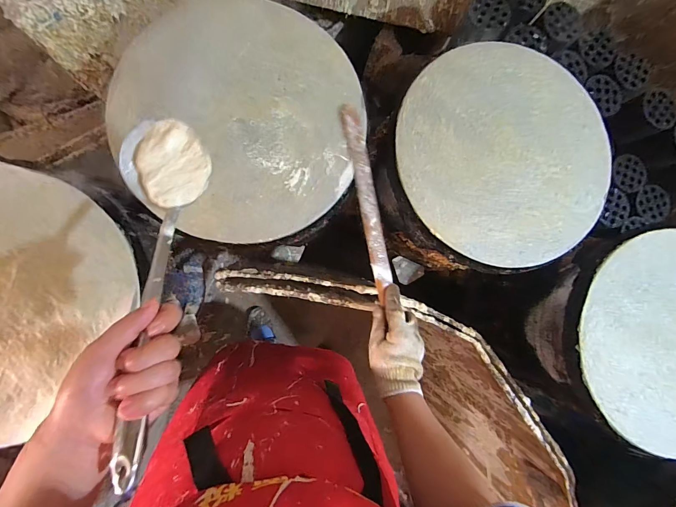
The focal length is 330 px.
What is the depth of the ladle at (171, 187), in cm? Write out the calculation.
Endpoints: (159, 119), (130, 492)
Physical size ≈ 35.0 cm
Size in the image = √((159 - 130)² + (492 - 119)²) = 374 px
Distance = focal length · physical size / size in the image = 330 · 35.0 / 374 = 30.9 cm
